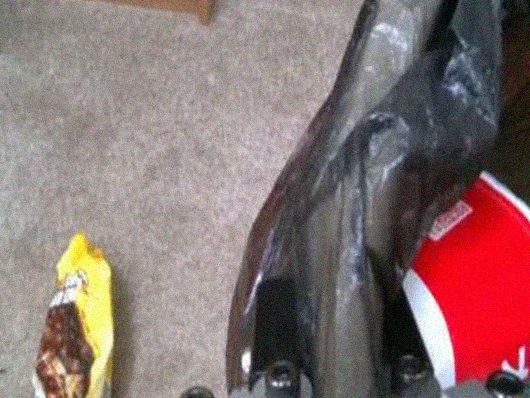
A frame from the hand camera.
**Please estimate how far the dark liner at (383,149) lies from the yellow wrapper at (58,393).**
29.9 cm.

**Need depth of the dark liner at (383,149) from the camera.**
10.8 cm.

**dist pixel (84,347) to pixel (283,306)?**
27.6 cm.

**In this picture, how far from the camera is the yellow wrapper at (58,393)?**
31.9 cm.

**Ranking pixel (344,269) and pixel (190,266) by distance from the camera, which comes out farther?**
Pixel (190,266).

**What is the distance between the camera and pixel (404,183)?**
10.8 cm.

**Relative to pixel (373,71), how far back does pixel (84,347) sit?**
23.0 cm.

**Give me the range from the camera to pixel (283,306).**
12.4 cm.

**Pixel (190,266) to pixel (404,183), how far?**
35.0 cm.

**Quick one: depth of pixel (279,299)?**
12.7 cm.

